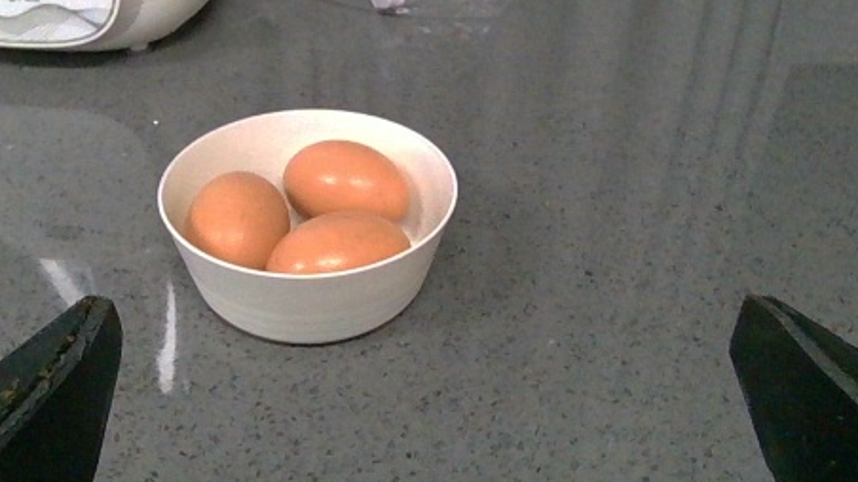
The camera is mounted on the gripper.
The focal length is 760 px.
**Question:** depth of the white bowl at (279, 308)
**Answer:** 26.7 cm.

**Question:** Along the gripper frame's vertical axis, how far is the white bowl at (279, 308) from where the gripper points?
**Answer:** Down: 11.3 cm.

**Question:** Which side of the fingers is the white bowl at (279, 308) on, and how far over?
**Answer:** Left: 3.3 cm.

